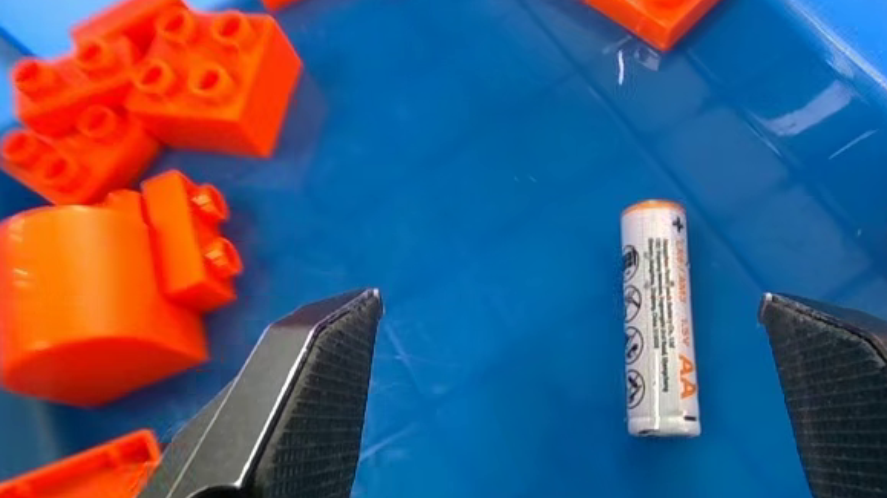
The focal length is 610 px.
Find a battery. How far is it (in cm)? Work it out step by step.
Location: (659, 317)
Edge pixels: (656, 199), (663, 435)
Apparent size = √((663 - 656)² + (435 - 199)²) = 236 px
Real size ≈ 5.0 cm
Depth = focal length × real size / apparent size = 610 × 5.0 / 236 = 12.9 cm
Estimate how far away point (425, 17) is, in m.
0.17
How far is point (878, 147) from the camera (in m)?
0.14
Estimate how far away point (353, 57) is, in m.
0.17
